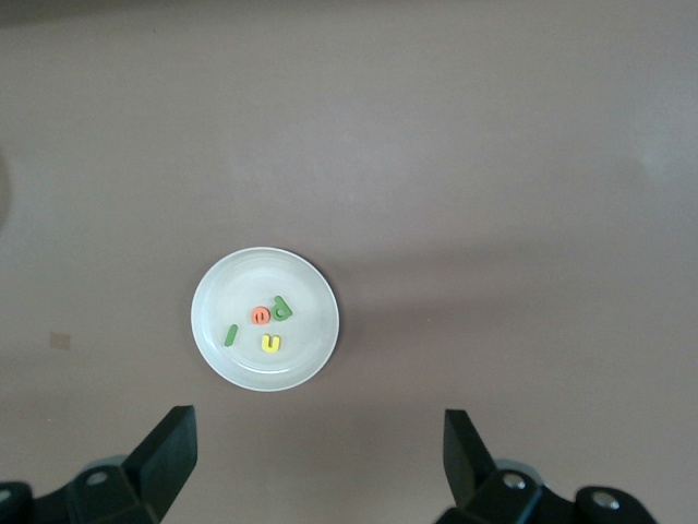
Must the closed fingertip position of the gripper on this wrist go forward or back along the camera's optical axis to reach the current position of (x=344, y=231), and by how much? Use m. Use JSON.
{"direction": "forward", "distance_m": 0.403}

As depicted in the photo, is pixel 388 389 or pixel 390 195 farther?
pixel 388 389

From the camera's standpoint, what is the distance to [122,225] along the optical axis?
574mm

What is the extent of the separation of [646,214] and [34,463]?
3.089 feet

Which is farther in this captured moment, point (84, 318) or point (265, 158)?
point (84, 318)

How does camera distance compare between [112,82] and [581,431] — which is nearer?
[112,82]

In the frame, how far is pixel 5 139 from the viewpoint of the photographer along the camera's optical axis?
0.562 meters

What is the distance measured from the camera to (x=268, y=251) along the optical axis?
55.4 centimetres

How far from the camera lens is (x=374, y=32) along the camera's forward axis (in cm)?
53.0

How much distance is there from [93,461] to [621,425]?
771mm

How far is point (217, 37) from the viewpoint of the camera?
536 mm

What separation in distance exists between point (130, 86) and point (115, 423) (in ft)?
1.557

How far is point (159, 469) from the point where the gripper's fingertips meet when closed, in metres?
0.062

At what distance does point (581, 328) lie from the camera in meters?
0.574

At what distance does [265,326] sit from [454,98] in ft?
1.286

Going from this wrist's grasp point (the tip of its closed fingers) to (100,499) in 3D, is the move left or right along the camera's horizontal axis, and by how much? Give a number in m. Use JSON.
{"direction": "left", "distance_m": 0.048}

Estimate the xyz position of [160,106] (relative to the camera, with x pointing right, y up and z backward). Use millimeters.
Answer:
(-251, 206, -550)

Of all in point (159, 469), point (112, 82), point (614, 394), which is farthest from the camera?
point (614, 394)

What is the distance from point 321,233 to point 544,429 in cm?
42.0

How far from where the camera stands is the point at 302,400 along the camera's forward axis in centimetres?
60.1

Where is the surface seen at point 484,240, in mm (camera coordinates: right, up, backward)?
(177, 31, -562)

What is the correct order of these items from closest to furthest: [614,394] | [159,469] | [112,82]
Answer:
[159,469], [112,82], [614,394]

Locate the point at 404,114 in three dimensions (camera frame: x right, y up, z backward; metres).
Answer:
(0.067, 0.193, -0.542)

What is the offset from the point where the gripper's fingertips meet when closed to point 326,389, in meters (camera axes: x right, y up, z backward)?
(-0.025, -0.118, -0.434)

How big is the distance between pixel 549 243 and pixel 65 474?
777 millimetres

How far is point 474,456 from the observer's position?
0.116 metres

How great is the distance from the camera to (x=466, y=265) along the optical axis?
56.8cm
